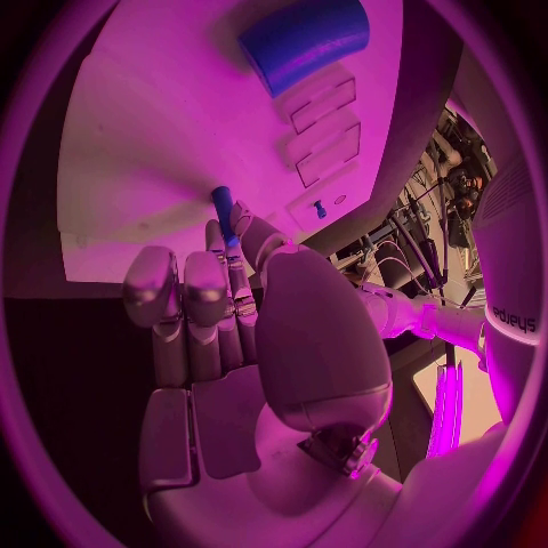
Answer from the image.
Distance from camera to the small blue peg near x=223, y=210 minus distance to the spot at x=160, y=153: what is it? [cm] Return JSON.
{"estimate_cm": 4.4}
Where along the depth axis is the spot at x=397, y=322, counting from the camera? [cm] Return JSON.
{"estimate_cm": 30.8}
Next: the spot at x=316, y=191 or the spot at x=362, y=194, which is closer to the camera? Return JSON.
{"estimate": "spot at x=316, y=191"}
